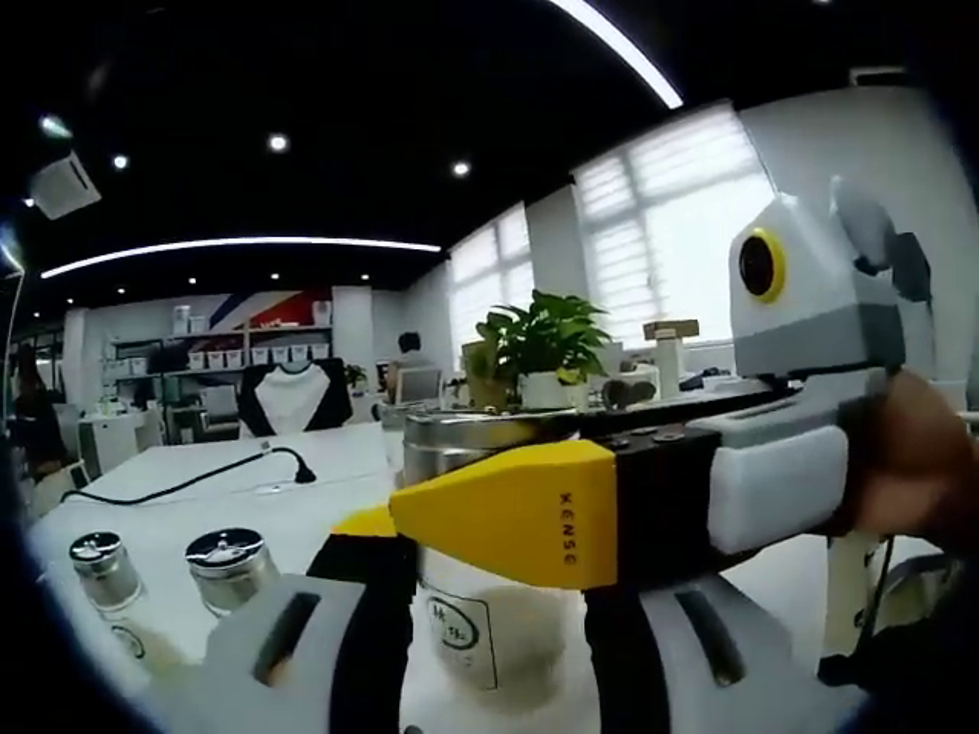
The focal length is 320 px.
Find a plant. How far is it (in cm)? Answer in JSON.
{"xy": [556, 335], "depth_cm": 82.1}
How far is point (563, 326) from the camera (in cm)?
81.1
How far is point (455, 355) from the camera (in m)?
4.400
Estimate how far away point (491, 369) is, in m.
0.890
